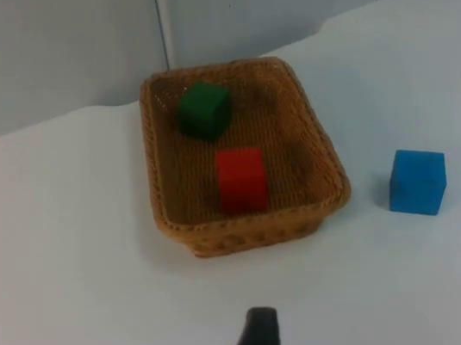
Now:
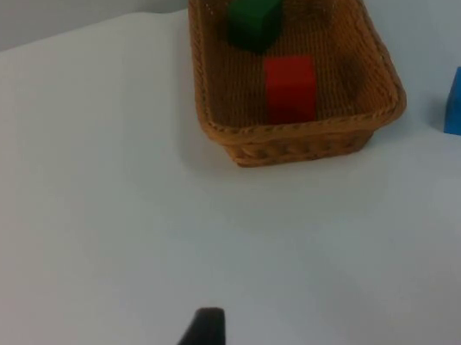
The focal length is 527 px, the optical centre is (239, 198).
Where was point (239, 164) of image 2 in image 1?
[196, 255]
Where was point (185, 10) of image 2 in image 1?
[138, 105]
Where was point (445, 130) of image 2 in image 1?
[390, 208]
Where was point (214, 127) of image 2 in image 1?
[170, 226]
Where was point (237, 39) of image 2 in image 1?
[189, 129]
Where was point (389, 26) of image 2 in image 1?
[331, 108]
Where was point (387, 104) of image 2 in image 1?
[333, 192]
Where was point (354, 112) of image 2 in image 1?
[305, 196]
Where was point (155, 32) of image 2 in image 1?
[110, 125]
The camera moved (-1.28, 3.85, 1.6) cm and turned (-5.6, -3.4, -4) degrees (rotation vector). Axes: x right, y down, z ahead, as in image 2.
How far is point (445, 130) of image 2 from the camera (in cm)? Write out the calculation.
Match in image 1: (390, 208)
Lens distortion: small
Without the rotation = (390, 208) rotated by (5.6, 3.4, 4) degrees = (426, 168)
Parallax in y = 168 - 130 = 38 px
Pixels from centre = 168 - 198 = -30 px
Depth = (focal length * move down - pixels from centre * move ahead) / parallax = (527 * 3.85 - (-30) * 1.6) / 38 = (2028.95 - (-48)) / 38 = 2076.95 / 38 = 54.7 cm
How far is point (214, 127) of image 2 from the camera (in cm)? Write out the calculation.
Match in image 1: (170, 226)
Lens distortion: small
Without the rotation = (170, 226) rotated by (5.6, 3.4, 4) degrees = (202, 171)
Parallax in y = 171 - 127 = 44 px
Pixels from centre = 171 - 198 = -27 px
Depth = (focal length * move down - pixels from centre * move ahead) / parallax = (527 * 3.85 - (-27) * 1.6) / 44 = (2028.95 - (-43.2)) / 44 = 2072.15 / 44 = 47.1 cm
